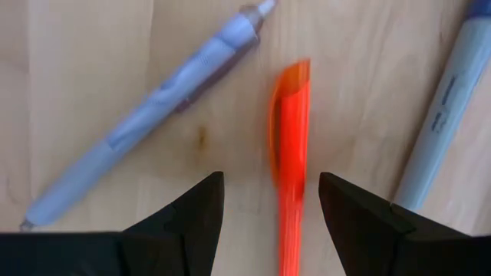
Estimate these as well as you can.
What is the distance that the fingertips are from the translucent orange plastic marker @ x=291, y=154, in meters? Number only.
0.015

